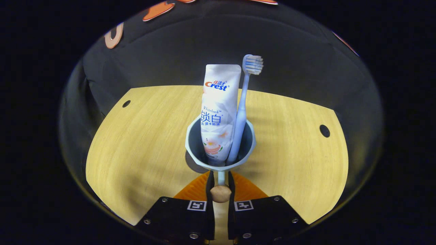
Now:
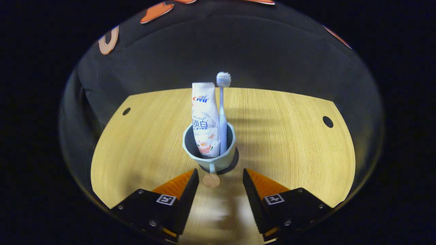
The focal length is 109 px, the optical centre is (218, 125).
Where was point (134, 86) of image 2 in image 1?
[135, 80]
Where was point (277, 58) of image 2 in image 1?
[280, 61]
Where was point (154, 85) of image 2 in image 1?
[154, 79]
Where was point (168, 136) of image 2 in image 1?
[162, 132]
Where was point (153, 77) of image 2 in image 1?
[153, 71]
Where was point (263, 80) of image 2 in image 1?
[264, 83]
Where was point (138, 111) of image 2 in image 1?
[137, 104]
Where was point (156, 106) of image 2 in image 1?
[153, 101]
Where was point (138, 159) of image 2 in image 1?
[130, 153]
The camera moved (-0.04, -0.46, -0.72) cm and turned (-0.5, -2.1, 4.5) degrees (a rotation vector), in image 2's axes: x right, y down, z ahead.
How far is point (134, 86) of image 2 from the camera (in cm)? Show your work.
Same point in image 1: (135, 80)
Lens distortion: too large to triangulate
Depth ≈ 38.8 cm
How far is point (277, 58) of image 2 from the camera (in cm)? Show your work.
Same point in image 1: (280, 61)
Lens distortion: too large to triangulate
Depth ≈ 22.0 cm
